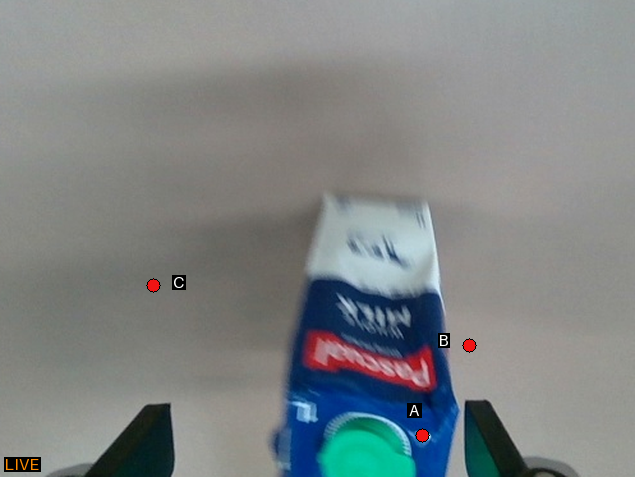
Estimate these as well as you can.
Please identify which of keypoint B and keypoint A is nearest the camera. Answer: keypoint A
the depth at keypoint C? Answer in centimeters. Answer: 39.8 cm
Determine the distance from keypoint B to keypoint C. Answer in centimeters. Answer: 25.6 cm
